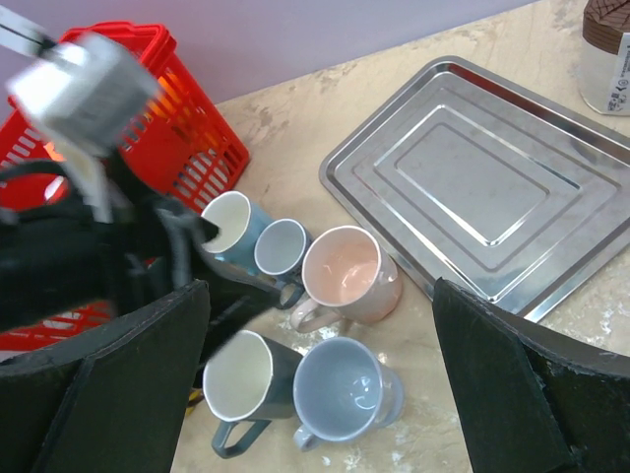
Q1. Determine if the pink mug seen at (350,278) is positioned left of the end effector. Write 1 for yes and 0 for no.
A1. 0

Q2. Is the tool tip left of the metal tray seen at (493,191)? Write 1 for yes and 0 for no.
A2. 1

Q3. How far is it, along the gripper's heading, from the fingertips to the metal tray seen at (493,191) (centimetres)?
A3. The metal tray seen at (493,191) is 24.5 centimetres ahead.

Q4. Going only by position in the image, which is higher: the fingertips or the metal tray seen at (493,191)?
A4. The metal tray seen at (493,191) is higher in the image.

